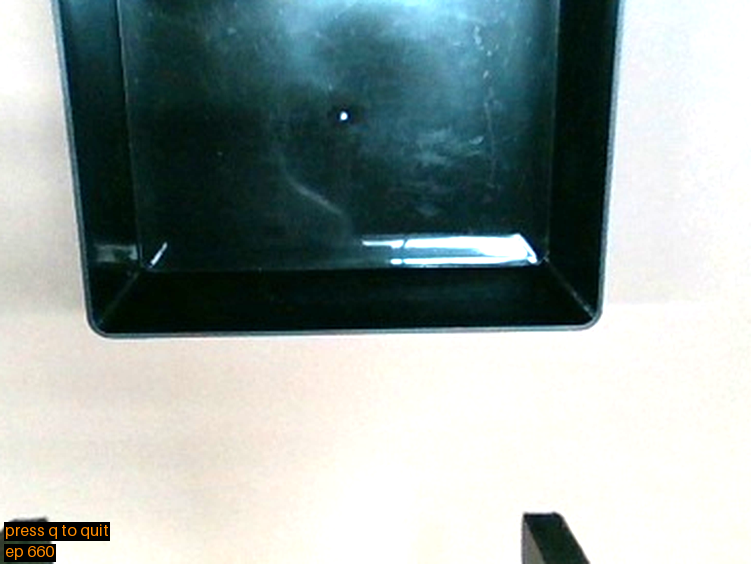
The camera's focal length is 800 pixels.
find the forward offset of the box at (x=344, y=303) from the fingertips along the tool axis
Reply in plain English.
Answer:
The box at (x=344, y=303) is 38.0 centimetres ahead.
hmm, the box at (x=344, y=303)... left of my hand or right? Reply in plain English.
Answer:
I'm going with right.
